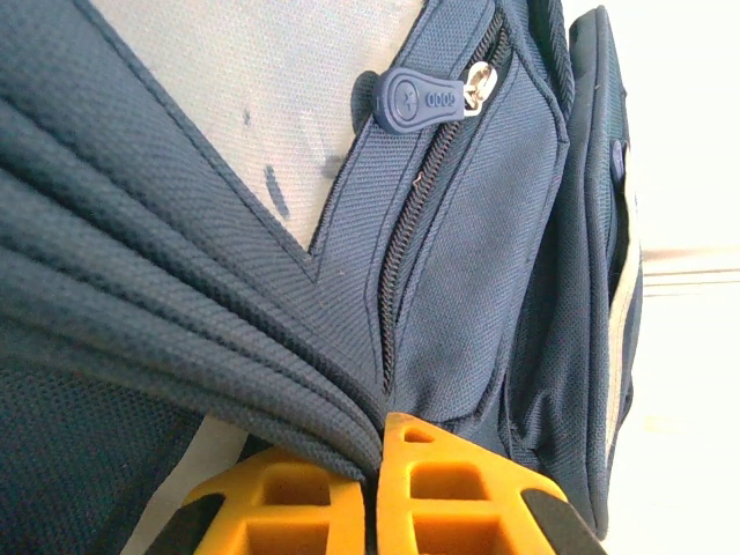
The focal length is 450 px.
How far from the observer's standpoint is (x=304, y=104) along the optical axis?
0.316 ft

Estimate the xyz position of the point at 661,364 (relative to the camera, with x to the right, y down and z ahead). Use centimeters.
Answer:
(49.7, 15.1, 74.7)

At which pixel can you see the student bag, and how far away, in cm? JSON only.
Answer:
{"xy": [486, 266], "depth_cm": 13.4}

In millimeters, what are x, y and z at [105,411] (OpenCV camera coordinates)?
(-42, 22, 73)

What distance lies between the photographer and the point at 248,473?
0.070 meters

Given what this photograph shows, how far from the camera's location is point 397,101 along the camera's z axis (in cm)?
10.7

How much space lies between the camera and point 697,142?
568 millimetres

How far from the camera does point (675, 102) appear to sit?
1.709 ft

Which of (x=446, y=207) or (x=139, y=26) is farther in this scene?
(x=446, y=207)

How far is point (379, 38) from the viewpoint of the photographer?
0.109m

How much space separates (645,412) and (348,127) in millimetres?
825

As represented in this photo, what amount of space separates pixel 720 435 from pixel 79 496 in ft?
2.790

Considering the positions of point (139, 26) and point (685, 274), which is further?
point (685, 274)

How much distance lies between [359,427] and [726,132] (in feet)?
2.210

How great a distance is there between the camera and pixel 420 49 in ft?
0.381

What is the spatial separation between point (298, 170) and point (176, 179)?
4.1 centimetres

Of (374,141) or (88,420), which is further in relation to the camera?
(374,141)

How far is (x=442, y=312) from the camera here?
0.125 meters
